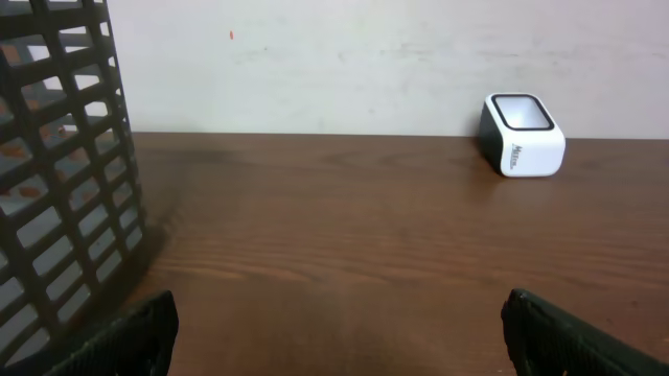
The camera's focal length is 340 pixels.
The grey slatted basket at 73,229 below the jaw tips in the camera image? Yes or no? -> no
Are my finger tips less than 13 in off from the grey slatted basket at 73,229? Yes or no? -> yes
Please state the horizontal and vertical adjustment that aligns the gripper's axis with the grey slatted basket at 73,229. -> 6.9 in left, 2.0 in down
